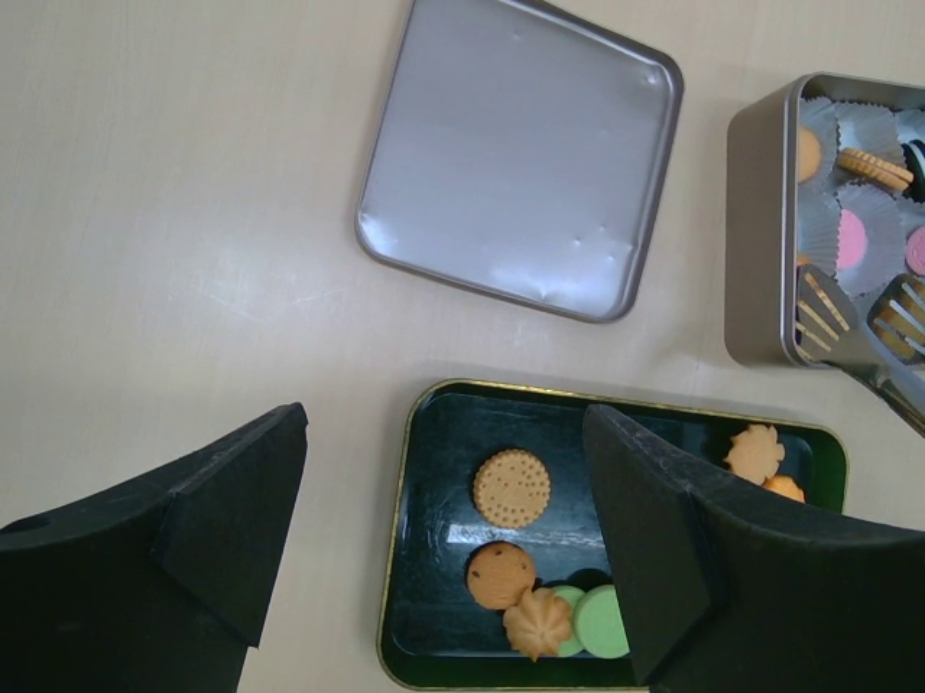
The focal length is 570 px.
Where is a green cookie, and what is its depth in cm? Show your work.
Location: (596, 620)
Edge pixels: (589, 591), (606, 658)
Apparent span = √((606 - 589)² + (658 - 591)²) = 69 px
Real span ≈ 4.3 cm
Distance = focal length × real span / apparent span = 570 × 4.3 / 69 = 35.5 cm
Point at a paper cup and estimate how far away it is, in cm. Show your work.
Location: (869, 202)
Edge pixels: (870, 185), (870, 290)
Apparent span = 290 - 185 = 105 px
Real span ≈ 7.4 cm
Distance = focal length × real span / apparent span = 570 × 7.4 / 105 = 40.2 cm
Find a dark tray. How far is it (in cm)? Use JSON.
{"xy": [441, 641], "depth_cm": 34.5}
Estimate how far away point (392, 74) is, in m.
0.334
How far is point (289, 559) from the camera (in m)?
0.325
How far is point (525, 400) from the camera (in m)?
0.356
